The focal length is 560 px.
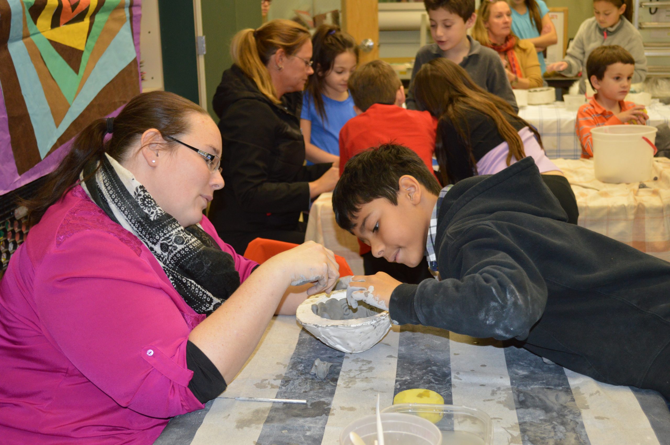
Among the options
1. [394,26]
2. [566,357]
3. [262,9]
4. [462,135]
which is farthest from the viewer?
[394,26]

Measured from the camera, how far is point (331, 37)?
10.2 feet

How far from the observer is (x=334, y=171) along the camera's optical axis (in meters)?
2.72

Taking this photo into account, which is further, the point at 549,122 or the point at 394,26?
the point at 394,26

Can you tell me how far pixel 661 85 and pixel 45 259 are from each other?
4051 mm

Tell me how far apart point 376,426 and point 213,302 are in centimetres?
58

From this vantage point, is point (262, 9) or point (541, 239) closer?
point (541, 239)

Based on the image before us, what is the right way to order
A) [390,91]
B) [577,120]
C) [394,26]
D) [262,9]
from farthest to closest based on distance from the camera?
1. [394,26]
2. [262,9]
3. [577,120]
4. [390,91]

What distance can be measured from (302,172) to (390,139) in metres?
0.63

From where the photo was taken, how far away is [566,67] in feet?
15.0

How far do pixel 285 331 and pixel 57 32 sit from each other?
1.31 meters

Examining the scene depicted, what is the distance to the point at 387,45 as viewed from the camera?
6621 millimetres

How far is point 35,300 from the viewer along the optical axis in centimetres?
101

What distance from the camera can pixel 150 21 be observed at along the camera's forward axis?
326 cm

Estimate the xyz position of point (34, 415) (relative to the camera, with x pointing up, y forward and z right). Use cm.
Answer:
(-35, 102, -55)

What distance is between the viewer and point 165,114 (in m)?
1.24

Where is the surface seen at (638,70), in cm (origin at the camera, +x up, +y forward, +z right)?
(112, 411, 224)

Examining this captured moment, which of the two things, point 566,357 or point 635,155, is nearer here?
point 566,357

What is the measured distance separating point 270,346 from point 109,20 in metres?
1.72

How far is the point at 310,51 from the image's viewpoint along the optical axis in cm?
275

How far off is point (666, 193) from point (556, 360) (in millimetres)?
1726

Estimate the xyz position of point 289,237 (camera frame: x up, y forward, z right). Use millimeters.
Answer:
(-71, 2633, -216)

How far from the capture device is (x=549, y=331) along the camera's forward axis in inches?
44.6
